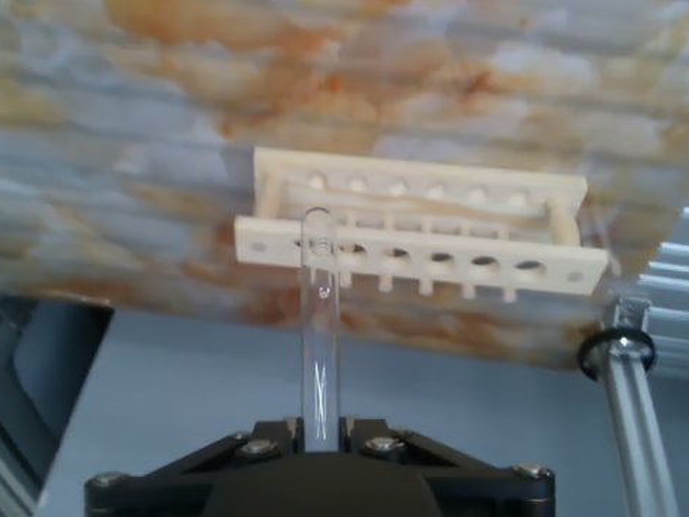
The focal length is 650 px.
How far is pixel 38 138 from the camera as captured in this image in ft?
1.503

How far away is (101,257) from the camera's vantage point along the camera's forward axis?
0.566m

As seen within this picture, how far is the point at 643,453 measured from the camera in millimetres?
495

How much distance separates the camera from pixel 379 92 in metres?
0.405

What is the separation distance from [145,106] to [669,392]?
0.644 meters

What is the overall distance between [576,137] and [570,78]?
47mm

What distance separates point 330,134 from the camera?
1.425ft

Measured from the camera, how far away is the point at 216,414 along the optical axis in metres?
0.710

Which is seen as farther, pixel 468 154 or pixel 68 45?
pixel 468 154

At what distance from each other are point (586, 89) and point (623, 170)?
7.7 centimetres

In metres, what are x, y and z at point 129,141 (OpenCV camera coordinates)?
(-0.151, -0.082, 0.453)

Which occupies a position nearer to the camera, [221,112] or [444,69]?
[444,69]

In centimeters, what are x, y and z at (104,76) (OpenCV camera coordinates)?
(-15.3, -11.5, 41.1)

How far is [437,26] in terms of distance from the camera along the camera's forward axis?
0.367 meters

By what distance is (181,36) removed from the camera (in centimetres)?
38.4

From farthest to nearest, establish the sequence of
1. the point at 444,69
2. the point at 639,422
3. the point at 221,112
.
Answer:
1. the point at 639,422
2. the point at 221,112
3. the point at 444,69

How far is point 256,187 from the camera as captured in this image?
17.78 inches

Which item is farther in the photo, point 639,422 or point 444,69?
point 639,422

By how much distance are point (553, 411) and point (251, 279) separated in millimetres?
388

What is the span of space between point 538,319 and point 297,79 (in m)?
0.323

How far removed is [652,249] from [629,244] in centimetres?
1.8

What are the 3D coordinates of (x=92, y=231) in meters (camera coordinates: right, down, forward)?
(-0.210, -0.022, 0.537)

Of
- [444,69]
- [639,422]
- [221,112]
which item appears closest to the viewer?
[444,69]
